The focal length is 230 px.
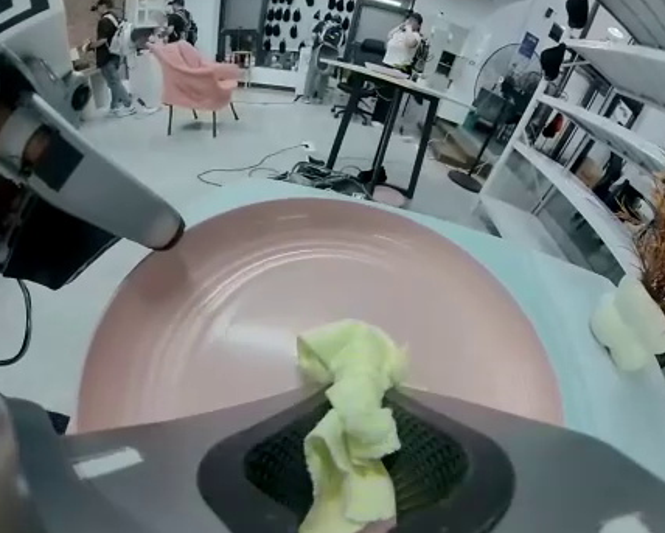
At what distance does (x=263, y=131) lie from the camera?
2.120 metres

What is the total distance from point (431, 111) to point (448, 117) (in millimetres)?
3071

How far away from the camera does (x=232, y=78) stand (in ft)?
6.198

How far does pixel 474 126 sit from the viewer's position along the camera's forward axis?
10.754ft

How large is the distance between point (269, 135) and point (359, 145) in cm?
90.1

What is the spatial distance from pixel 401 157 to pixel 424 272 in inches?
95.65

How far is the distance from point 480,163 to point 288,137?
216.9cm

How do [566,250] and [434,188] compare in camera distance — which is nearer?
[566,250]

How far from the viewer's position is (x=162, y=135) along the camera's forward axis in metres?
1.861

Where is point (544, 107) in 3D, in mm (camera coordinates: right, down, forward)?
(4009, -3125, 2917)

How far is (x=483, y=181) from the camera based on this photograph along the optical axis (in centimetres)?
224.6

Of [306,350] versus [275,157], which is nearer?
[306,350]

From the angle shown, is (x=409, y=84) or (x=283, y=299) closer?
(x=283, y=299)

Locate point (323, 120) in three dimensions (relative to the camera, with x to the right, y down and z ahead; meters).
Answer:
(-0.139, -1.839, 2.677)

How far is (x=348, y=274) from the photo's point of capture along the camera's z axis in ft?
0.531

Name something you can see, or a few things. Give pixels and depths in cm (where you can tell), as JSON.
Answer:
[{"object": "plate", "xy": [254, 300], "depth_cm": 14.4}, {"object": "crumpled yellow cloth", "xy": [350, 400]}]

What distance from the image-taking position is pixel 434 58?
2.727 meters

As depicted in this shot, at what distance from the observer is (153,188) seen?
4.339ft
